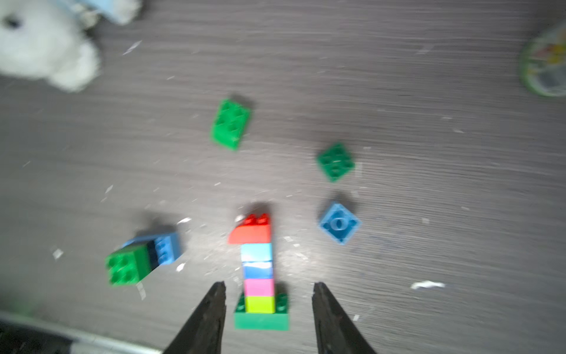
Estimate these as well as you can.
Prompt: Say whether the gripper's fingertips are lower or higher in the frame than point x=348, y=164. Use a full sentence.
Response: The gripper's fingertips are lower in the frame.

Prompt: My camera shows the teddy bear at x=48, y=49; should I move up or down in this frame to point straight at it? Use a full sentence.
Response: Seen from the hand camera, aiming at the teddy bear at x=48, y=49 calls for a shift up.

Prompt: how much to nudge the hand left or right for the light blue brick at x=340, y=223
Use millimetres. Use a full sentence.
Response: The sideways correction needed to align the end effector with the light blue brick at x=340, y=223 is 74 mm right.

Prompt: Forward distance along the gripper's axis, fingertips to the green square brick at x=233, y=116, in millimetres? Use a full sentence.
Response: Ignoring sideways offset, the green square brick at x=233, y=116 is ahead of the fingertips along the tool axis by 165 mm.

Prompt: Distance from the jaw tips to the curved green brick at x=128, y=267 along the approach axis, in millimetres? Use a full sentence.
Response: The along-axis distance from the fingertips to the curved green brick at x=128, y=267 works out to 87 mm.

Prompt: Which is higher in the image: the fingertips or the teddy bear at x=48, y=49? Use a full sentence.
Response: The teddy bear at x=48, y=49 is higher in the image.

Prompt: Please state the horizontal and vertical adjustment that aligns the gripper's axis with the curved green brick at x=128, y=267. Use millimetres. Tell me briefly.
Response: Move 156 mm left and 87 mm down.

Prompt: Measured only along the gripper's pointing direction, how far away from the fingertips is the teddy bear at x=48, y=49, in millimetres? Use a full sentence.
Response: Measured along the approach axis, the fingertips are short of the teddy bear at x=48, y=49 by 179 mm.

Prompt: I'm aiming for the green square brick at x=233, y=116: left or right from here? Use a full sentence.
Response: Horizontally, the green square brick at x=233, y=116 is offset from the gripper to the left.

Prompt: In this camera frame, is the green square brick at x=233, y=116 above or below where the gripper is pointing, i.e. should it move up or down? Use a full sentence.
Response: In the wrist camera frame, the gripper points at the green square brick at x=233, y=116 by going up.

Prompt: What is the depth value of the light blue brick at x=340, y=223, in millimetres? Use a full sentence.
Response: The light blue brick at x=340, y=223 is at a depth of 221 mm.

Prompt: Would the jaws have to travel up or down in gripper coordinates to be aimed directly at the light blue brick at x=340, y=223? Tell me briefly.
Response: Go down.

